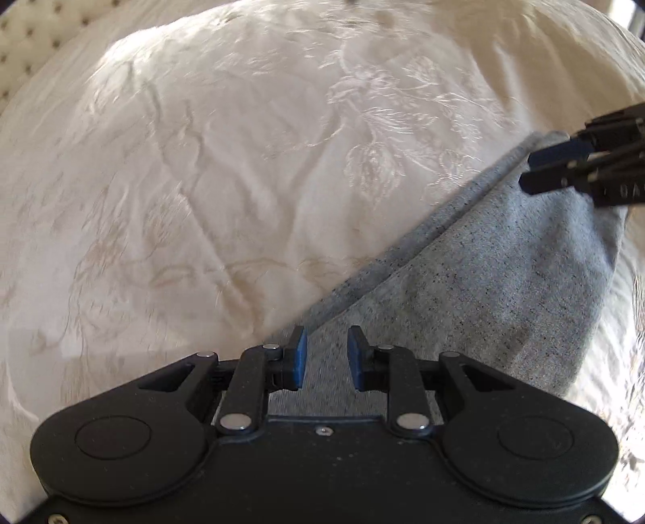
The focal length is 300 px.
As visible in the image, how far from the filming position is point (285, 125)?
28.7 centimetres

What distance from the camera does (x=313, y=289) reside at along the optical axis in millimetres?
216

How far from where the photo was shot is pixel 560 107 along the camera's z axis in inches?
10.33

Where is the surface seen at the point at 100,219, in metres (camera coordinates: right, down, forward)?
(-0.255, -0.054, 0.268)

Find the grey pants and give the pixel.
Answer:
[504,290]

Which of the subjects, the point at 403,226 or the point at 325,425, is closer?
the point at 325,425

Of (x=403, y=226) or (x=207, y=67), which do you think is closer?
(x=403, y=226)

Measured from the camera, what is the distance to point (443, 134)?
0.881 ft

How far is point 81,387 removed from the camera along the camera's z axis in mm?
192

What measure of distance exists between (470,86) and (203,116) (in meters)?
0.330

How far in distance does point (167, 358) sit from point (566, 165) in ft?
1.043

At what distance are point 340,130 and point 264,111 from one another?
95 mm

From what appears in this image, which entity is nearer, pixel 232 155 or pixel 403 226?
pixel 403 226

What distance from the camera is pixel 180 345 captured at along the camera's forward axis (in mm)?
203

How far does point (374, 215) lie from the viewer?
23.8cm

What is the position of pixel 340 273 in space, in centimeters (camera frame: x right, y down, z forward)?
(0.9, 0.4, 22.0)

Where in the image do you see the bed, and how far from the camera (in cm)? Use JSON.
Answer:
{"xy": [241, 168], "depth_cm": 26.8}

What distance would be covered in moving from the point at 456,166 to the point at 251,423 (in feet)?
0.886

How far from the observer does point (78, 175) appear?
12.44 inches
